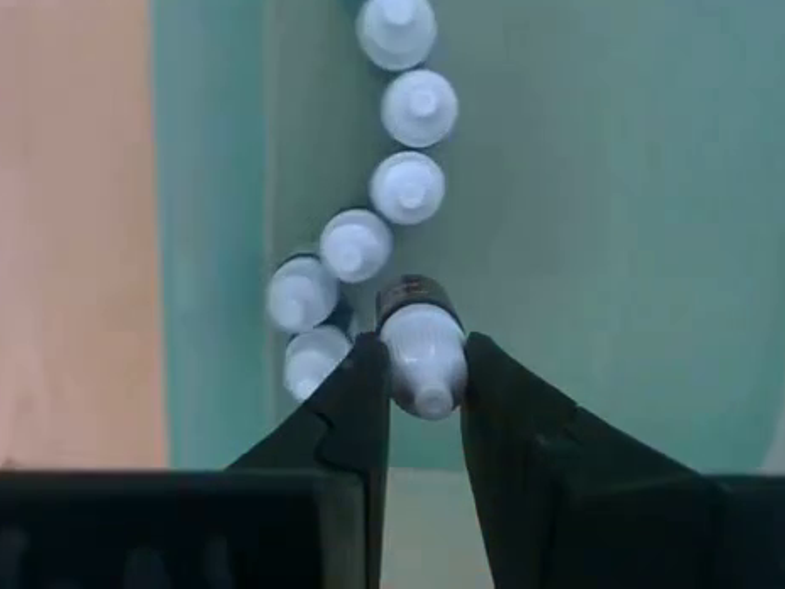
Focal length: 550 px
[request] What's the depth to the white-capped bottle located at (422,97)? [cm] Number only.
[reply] 12
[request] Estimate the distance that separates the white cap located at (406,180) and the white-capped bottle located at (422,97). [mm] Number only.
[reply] 18
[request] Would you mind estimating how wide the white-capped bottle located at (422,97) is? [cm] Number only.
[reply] 2
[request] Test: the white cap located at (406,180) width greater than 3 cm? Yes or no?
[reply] No
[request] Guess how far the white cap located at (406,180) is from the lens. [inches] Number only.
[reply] 5
